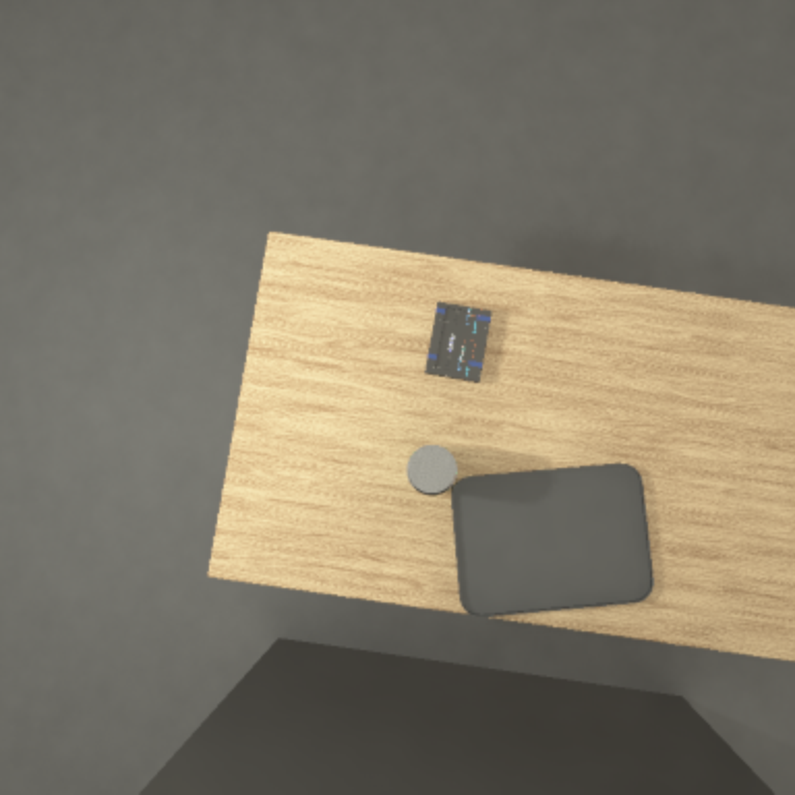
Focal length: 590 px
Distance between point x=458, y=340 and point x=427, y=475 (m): 0.238
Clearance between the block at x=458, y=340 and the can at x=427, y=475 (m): 0.113
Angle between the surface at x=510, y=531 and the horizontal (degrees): 0
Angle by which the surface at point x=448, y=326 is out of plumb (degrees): 84
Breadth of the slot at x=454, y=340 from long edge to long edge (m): 0.046
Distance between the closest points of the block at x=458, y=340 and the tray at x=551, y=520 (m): 0.151
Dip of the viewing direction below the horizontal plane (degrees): 83
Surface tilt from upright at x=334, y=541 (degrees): 90
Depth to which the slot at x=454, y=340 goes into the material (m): 0.003
